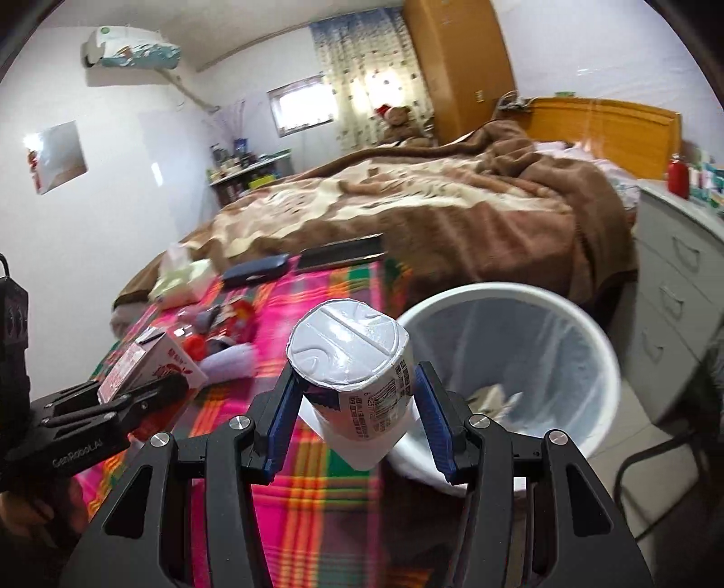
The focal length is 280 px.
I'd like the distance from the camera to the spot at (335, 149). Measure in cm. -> 236.5 centimeters
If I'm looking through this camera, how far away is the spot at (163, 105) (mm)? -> 1436 millimeters
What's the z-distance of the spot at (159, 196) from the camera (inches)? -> 60.9 inches
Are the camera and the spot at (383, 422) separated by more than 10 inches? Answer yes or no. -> No
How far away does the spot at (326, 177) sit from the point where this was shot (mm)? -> 1513 millimeters
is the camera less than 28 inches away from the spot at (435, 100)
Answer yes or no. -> No
